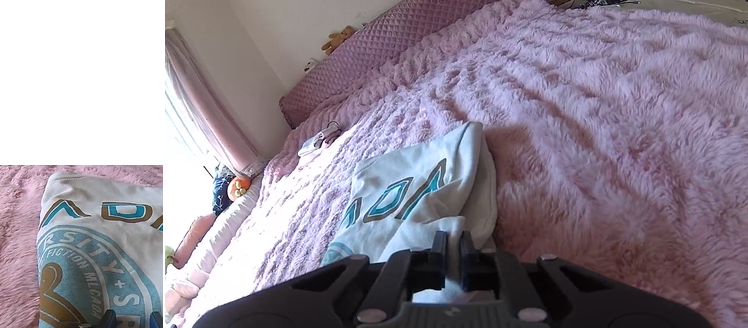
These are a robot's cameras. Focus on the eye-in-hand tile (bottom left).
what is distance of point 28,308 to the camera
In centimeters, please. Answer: 19.1 cm
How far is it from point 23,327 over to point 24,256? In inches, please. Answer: 3.9 in
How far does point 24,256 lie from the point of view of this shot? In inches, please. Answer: 10.0 in
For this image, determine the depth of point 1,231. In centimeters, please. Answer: 31.1 cm
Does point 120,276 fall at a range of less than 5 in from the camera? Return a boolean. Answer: False
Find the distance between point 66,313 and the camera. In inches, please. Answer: 5.8 in
